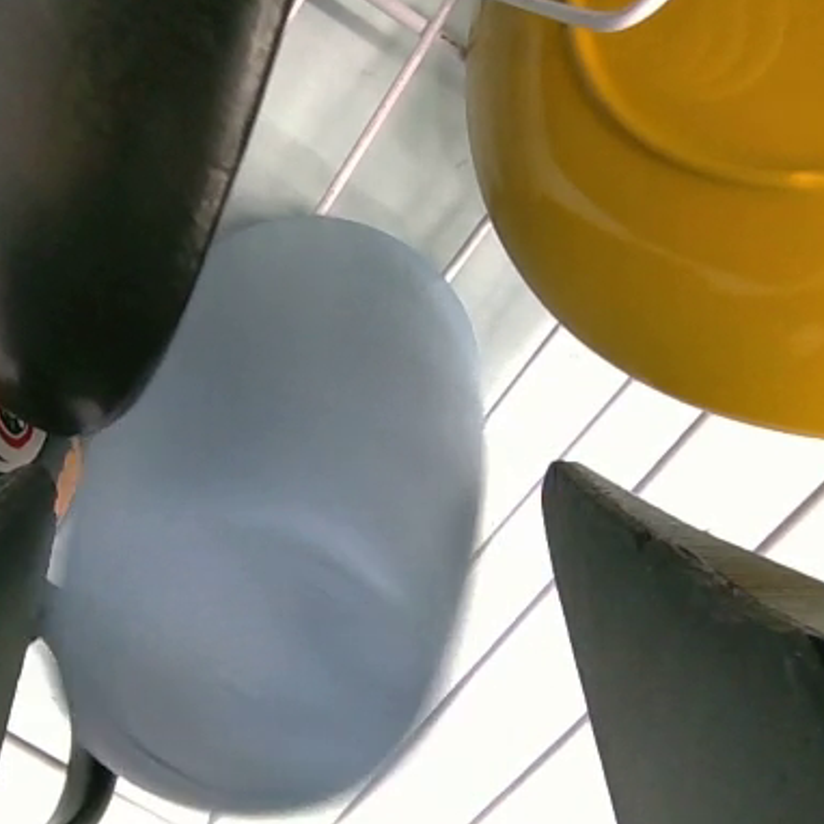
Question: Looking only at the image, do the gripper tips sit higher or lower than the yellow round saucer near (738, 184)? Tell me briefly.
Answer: In the image, the gripper tips appear lower than the yellow round saucer near (738, 184).

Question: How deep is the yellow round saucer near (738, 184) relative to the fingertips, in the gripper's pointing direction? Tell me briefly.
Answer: 1.0 cm.

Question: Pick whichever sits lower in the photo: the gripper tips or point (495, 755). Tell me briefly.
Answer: In the photo, point (495, 755) appears lower than the gripper tips.

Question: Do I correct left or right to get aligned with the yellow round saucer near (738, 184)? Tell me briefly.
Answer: Easy: right.

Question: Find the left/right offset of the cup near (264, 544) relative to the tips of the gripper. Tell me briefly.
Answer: Approximately 0.4 cm left.

